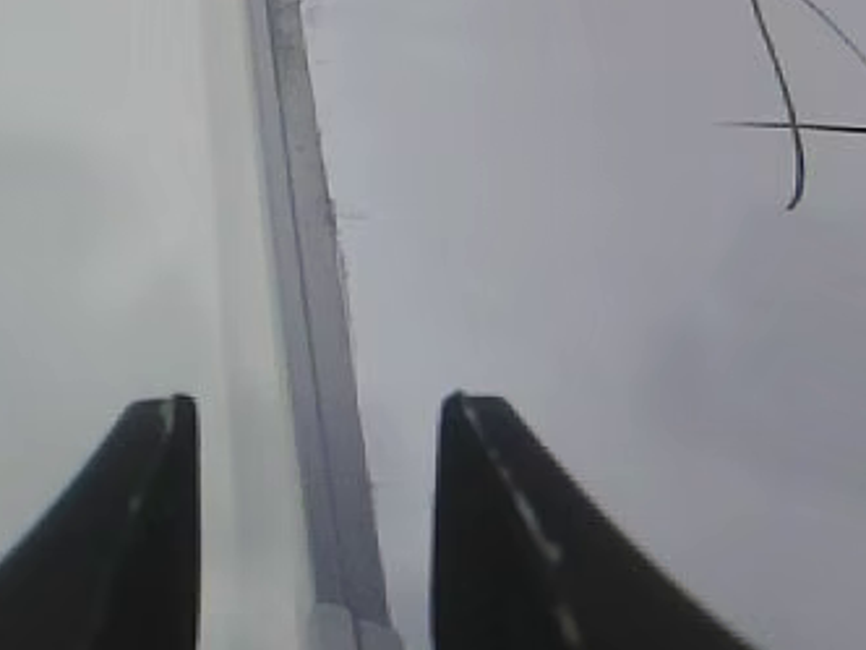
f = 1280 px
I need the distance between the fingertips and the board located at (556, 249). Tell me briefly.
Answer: Around 25.3 cm to the board located at (556, 249).
